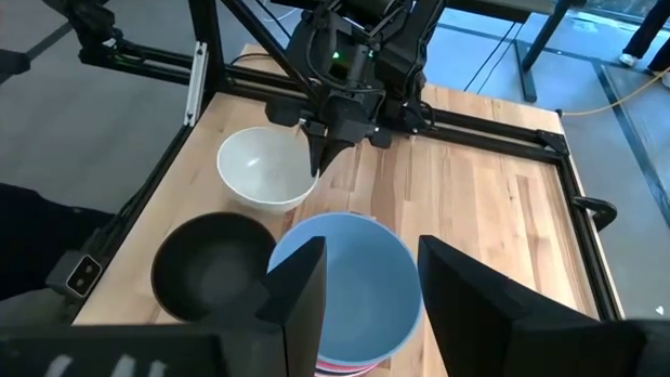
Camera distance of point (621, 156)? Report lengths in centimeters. 225.7 centimeters.
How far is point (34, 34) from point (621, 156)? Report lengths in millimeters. 3806 millimeters.
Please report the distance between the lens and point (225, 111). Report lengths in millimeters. 711 millimeters.
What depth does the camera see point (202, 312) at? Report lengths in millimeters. 447 millimeters.
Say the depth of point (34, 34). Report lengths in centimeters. 217.1 centimeters.
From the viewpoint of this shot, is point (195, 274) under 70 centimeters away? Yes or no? Yes.
